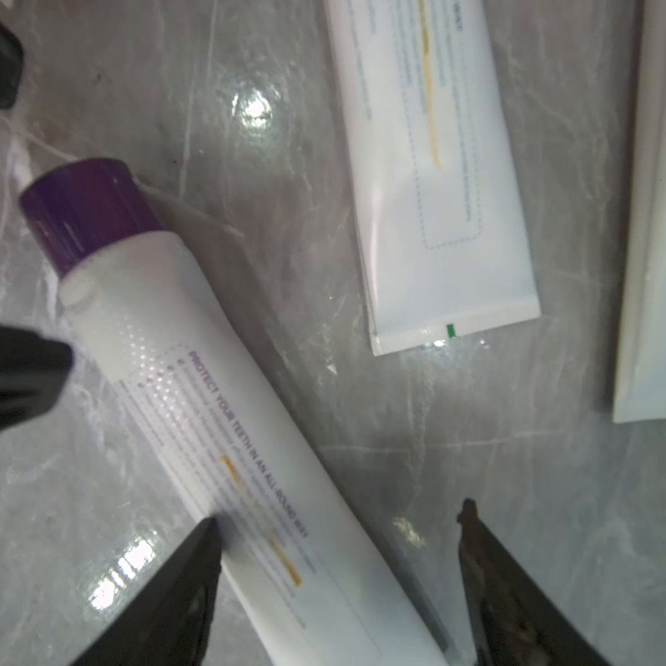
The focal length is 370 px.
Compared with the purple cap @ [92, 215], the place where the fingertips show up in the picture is lower.
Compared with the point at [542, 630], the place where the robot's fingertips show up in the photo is higher.
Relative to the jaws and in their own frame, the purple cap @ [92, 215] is 0.061 meters to the left, 0.069 meters up and 0.030 meters forward.
